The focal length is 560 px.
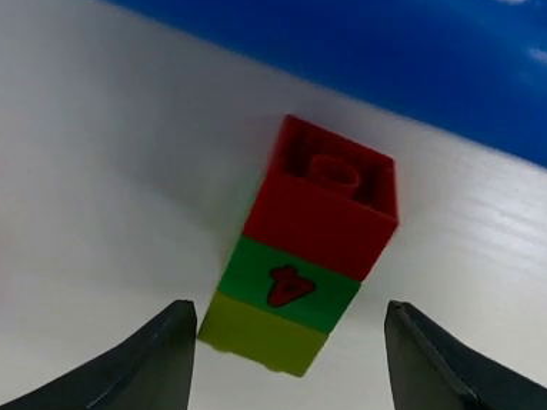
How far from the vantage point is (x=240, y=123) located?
0.497ft

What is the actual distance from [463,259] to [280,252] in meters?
0.065

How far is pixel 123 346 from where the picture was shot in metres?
0.110

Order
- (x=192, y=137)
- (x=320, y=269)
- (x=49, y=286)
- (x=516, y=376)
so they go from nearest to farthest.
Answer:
1. (x=516, y=376)
2. (x=320, y=269)
3. (x=192, y=137)
4. (x=49, y=286)

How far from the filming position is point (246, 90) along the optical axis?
146 millimetres

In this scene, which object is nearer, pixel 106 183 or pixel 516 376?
pixel 516 376

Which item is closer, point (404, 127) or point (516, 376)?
point (516, 376)

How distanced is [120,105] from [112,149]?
0.014 meters

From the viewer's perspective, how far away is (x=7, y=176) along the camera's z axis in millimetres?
172

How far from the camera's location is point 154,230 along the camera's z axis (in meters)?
0.174

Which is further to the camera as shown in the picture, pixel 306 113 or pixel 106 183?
pixel 106 183

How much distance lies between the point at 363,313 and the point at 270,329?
4.9cm

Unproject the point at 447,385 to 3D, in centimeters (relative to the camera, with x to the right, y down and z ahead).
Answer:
(2.8, 2.9, 8.8)

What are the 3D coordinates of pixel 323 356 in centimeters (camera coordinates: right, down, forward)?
(1.7, 5.2, 19.1)

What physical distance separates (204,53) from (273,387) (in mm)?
122

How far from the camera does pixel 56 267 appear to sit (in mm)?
188

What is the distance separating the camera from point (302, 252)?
127 mm

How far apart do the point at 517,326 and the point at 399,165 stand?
0.069m

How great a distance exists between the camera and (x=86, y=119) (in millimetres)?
158

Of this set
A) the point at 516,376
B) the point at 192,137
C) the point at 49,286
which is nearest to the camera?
the point at 516,376

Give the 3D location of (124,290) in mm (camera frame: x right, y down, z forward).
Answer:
(-49, 29, 189)

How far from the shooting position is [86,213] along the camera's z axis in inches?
6.87

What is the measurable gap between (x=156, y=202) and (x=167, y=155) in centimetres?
1.7
